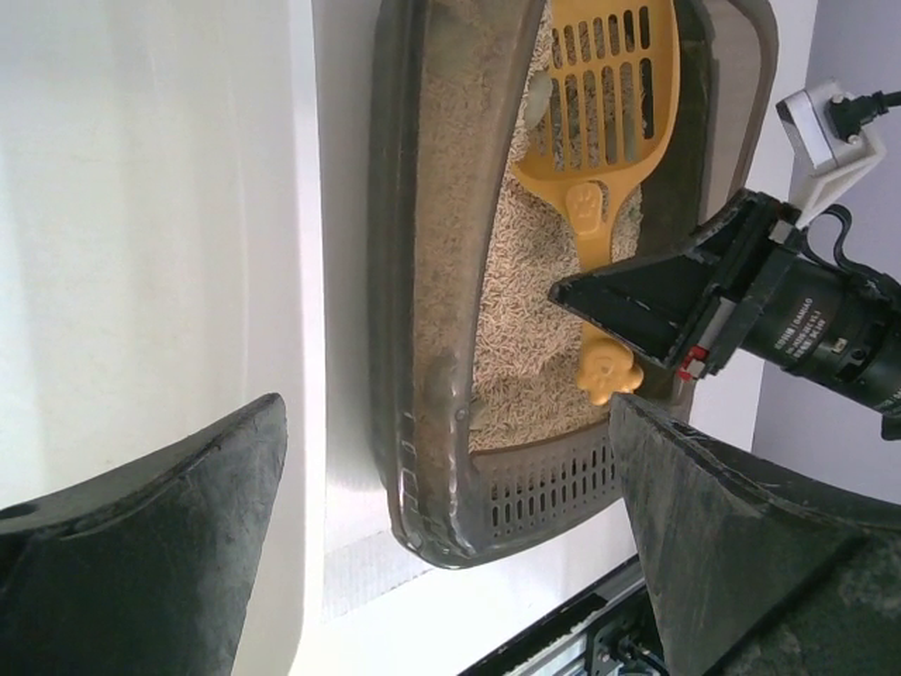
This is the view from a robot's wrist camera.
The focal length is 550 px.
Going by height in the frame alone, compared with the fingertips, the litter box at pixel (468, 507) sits lower.
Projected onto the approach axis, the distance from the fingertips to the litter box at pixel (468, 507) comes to 32 mm.
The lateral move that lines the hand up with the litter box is 9 mm to the right.
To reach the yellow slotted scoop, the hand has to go right.
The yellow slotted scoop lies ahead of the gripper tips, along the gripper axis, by 210 mm.
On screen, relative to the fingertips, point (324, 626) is lower.
